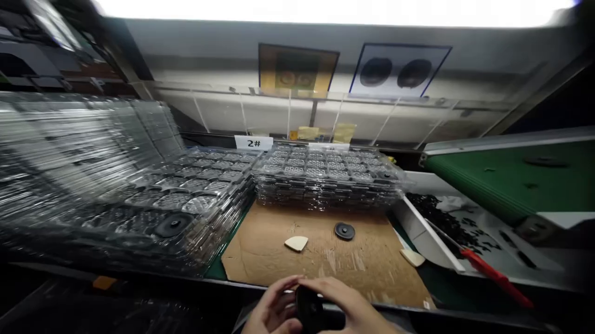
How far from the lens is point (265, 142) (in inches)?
30.92

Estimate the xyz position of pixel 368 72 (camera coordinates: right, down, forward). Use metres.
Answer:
(0.292, -0.496, 0.570)

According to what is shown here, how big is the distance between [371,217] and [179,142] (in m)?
0.854

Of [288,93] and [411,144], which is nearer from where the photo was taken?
[288,93]

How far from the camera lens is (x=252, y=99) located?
633mm

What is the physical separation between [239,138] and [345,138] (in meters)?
0.564

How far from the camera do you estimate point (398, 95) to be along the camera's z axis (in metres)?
0.605

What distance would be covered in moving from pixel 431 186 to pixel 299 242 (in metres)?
0.678

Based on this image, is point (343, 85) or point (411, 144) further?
point (411, 144)

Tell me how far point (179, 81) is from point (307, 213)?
0.904 meters

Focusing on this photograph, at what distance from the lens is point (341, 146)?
27.60 inches

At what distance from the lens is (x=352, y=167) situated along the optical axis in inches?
20.99

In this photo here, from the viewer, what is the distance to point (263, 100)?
2.061 ft

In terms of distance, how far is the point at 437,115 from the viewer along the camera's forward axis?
0.642 meters

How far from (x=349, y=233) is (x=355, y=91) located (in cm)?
72.5

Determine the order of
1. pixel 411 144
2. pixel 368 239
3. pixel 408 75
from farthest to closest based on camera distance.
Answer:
pixel 411 144
pixel 408 75
pixel 368 239

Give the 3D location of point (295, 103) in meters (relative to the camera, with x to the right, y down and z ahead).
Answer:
(0.001, -0.368, 0.633)

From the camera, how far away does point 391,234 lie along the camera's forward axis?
469mm

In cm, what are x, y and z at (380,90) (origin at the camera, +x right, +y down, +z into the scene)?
(35.8, -42.9, 60.5)

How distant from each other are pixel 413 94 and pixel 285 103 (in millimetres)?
544

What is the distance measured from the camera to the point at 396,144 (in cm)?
73.6

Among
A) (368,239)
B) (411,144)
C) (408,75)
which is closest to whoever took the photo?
(368,239)
